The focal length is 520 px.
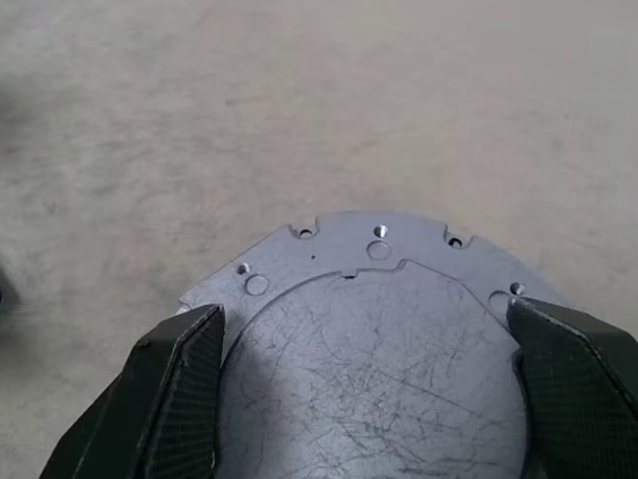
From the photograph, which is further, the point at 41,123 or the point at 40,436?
the point at 41,123

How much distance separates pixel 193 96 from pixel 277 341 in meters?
0.125

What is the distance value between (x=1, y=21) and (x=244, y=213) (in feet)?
0.533

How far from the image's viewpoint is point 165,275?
14.9 centimetres

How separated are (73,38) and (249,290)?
17.2 cm

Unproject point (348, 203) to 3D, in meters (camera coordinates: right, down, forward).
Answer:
(0.009, -0.011, 0.163)

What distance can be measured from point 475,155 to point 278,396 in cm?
11.1

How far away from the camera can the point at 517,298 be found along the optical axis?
0.102m

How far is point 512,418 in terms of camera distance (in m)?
0.090

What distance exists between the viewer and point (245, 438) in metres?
0.091

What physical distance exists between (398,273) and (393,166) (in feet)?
0.235

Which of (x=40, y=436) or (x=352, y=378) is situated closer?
(x=352, y=378)

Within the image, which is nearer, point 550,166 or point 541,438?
point 541,438

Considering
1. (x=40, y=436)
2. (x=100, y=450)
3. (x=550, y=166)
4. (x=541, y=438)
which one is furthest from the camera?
(x=550, y=166)

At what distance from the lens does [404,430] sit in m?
0.090

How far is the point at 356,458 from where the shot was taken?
3.44 inches

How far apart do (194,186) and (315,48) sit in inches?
3.13

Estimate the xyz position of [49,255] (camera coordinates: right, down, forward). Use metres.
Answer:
(-0.081, 0.005, 0.154)

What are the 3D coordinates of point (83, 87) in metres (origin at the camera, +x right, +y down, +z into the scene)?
(-0.091, -0.058, 0.201)

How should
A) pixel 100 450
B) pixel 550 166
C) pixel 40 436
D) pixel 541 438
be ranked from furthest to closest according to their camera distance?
pixel 550 166 → pixel 40 436 → pixel 541 438 → pixel 100 450

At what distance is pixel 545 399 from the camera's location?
86 millimetres

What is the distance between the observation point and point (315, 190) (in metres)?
0.166

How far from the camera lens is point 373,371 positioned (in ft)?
0.315
